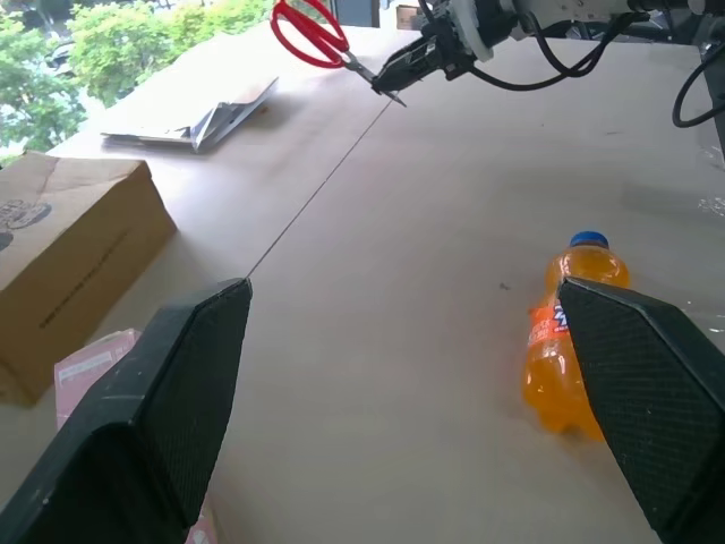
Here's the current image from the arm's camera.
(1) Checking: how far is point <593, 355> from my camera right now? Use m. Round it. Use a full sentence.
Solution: Point <593, 355> has a depth from the camera of 0.09 m.
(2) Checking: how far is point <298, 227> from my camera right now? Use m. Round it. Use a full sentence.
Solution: Point <298, 227> has a depth from the camera of 0.43 m.
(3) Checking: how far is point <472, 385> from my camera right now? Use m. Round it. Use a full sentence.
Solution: Point <472, 385> has a depth from the camera of 0.29 m.
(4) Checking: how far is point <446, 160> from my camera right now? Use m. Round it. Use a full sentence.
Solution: Point <446, 160> has a depth from the camera of 0.49 m.
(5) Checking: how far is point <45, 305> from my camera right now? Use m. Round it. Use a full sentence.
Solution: Point <45, 305> has a depth from the camera of 0.31 m.
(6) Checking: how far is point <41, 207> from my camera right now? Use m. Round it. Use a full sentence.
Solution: Point <41, 207> has a depth from the camera of 0.36 m.
